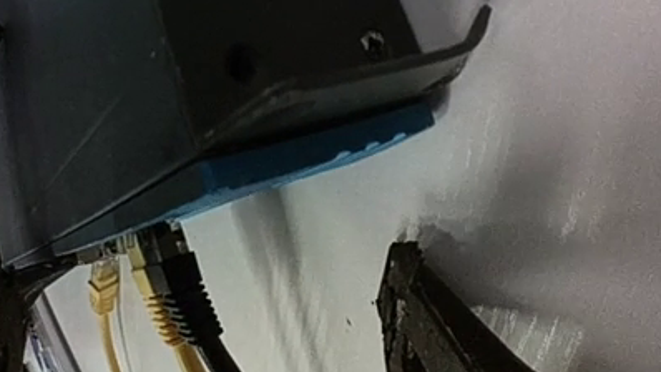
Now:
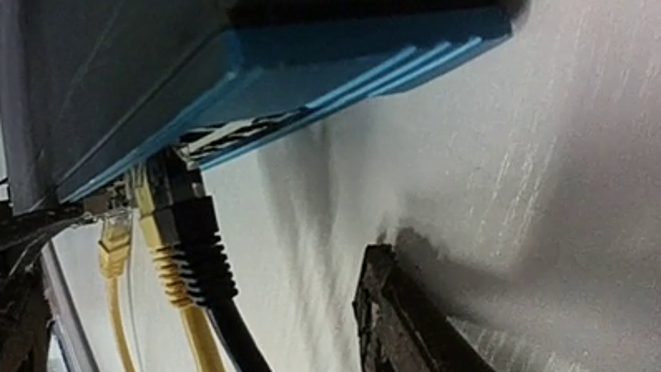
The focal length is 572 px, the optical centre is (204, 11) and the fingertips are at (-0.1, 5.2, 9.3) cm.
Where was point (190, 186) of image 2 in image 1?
[175, 244]
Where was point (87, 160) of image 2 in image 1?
[83, 226]
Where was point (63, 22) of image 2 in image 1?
[52, 101]
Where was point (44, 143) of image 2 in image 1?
[35, 201]
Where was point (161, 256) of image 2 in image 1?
[154, 303]
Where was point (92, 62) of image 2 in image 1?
[82, 148]
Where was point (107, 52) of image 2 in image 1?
[96, 145]
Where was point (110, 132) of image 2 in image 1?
[104, 209]
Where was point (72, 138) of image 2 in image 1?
[66, 205]
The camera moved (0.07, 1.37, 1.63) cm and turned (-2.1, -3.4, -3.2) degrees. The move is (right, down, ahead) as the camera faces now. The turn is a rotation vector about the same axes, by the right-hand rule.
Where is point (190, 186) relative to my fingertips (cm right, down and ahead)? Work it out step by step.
Same point in image 1: (175, 244)
Lens distortion: too large to triangulate
Depth ≈ 11.0 cm
Right of the camera = (x - centre x) · depth / focal length = (190 - 204) · 11.0 / 572 = -0.3 cm
Down from the camera = (y - centre y) · depth / focal length = (186 - 11) · 11.0 / 572 = 3.4 cm
From the fingertips = (right, down, depth) - fingertips = (-0.3, 3.4, 11.0) - (-0.1, 5.2, 9.3) = (-0.2, -1.8, 1.7) cm
Between the fingers? no
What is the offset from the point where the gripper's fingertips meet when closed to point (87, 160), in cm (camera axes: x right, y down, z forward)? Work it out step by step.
Same point in image 1: (83, 226)
Lens distortion: too large to triangulate
Depth ≈ 12.1 cm
Right of the camera ≈ -2.6 cm
Down from the camera ≈ 3.3 cm
From the fingertips = (right, down, depth) - fingertips = (-2.6, 3.3, 12.1) - (-0.1, 5.2, 9.3) = (-2.5, -1.9, 2.8) cm
Between the fingers? no
